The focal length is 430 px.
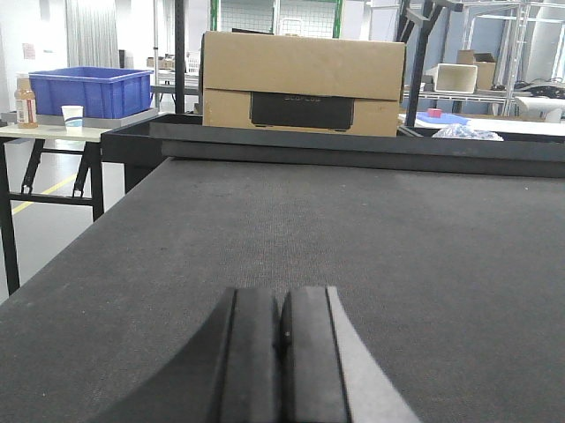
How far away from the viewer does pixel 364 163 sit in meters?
1.00

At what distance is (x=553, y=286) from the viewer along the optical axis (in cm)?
49.8

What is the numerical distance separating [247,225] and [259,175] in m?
0.28

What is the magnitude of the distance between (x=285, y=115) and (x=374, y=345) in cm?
69.5

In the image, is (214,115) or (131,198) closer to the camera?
(131,198)

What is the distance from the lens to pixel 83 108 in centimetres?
152.6

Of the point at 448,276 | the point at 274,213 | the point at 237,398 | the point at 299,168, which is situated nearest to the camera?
the point at 237,398

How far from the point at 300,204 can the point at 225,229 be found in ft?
0.55

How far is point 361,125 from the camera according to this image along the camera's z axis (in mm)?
1000

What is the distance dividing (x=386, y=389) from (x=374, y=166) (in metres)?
0.96

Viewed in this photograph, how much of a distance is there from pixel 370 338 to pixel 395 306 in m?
0.07

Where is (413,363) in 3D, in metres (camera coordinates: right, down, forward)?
(0.115, 0.138, 0.353)

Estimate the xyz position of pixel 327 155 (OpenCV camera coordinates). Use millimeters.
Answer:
(128, -84, 997)

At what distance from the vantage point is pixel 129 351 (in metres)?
0.36

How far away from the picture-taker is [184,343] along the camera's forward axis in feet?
1.21

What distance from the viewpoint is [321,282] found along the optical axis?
47.5 centimetres

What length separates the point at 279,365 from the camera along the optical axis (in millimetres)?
85

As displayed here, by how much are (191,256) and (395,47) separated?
0.71 metres

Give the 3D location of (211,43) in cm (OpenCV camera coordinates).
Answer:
(-13.1, -32.7, 95.9)

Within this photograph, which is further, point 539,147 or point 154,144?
point 154,144

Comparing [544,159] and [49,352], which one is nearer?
[49,352]

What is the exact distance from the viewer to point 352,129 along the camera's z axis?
3.283ft

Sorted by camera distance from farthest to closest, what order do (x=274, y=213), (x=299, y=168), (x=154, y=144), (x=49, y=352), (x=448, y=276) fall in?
1. (x=154, y=144)
2. (x=299, y=168)
3. (x=274, y=213)
4. (x=448, y=276)
5. (x=49, y=352)
